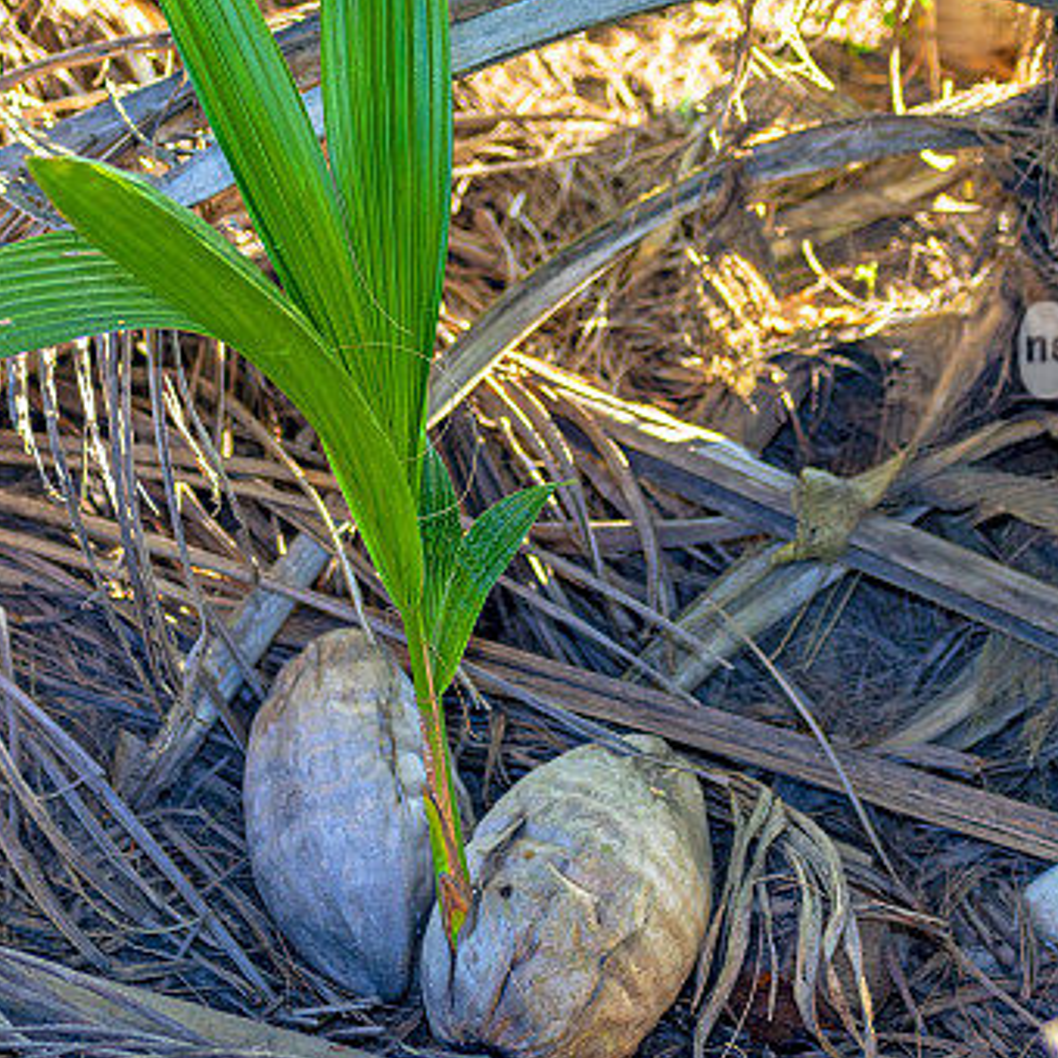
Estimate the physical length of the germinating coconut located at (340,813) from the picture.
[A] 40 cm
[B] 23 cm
[B]
